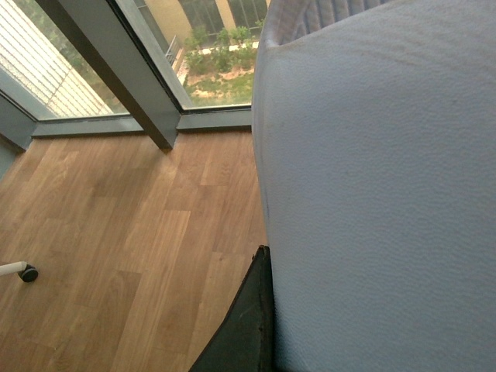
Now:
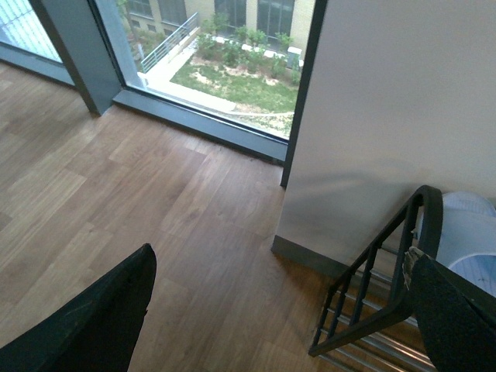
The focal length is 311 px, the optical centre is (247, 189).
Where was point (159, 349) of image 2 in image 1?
hidden
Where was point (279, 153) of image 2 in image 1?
hidden
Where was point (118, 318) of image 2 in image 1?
on the gripper
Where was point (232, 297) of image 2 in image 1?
hidden
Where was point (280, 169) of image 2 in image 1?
hidden
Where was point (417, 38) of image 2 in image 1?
out of view
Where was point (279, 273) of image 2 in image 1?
hidden
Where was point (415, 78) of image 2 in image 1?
out of view
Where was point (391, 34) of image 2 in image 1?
out of view
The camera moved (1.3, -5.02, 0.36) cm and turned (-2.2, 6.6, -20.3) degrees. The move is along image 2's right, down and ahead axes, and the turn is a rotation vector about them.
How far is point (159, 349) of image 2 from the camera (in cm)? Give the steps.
In image 1: hidden, so can't triangulate
Depth ≈ 74.9 cm
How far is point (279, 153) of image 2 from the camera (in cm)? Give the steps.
In image 1: hidden, so can't triangulate
Depth ≈ 106.1 cm
